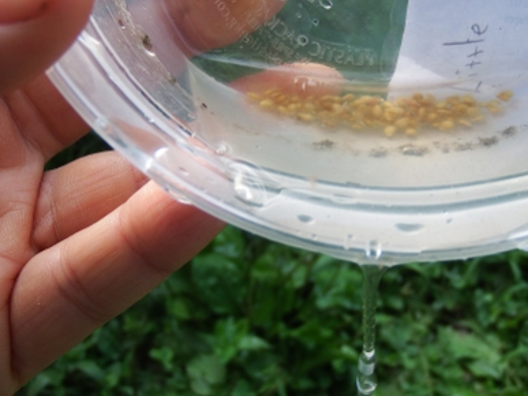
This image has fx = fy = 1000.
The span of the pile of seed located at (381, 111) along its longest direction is 5 cm.
